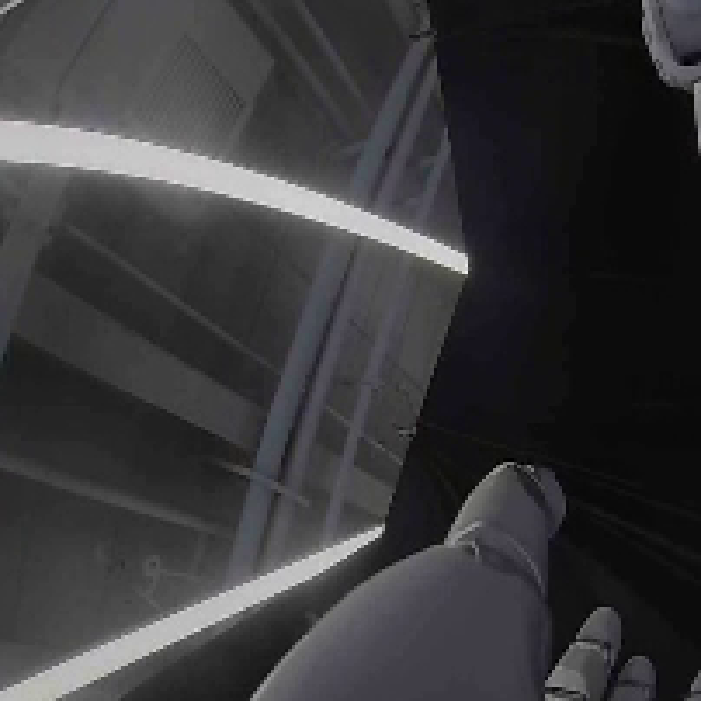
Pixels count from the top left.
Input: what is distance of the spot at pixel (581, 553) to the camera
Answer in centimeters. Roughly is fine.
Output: Around 97 cm
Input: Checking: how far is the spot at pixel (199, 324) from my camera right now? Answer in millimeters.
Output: Around 2394 mm
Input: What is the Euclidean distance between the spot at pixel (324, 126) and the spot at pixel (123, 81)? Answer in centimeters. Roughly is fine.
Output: Around 124 cm
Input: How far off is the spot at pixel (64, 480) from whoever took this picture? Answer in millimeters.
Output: Around 1964 mm
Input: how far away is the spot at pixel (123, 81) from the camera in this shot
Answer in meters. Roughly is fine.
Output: Around 2.16 m
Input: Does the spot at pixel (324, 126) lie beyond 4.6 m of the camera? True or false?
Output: False
